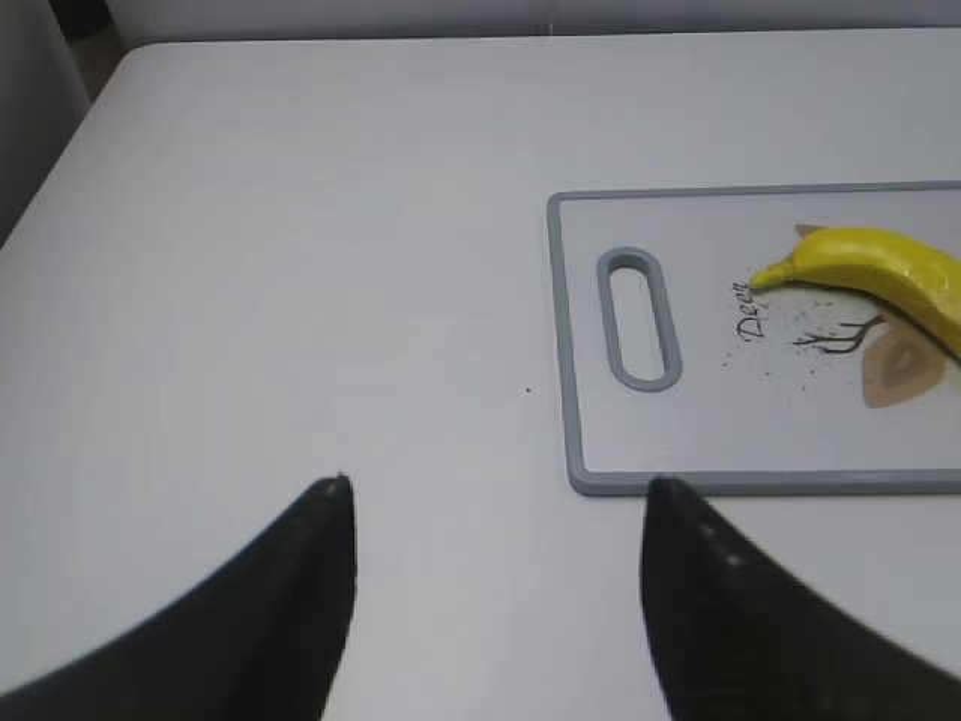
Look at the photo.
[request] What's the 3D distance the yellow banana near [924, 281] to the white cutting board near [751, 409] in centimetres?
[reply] About 12.2 centimetres apart.
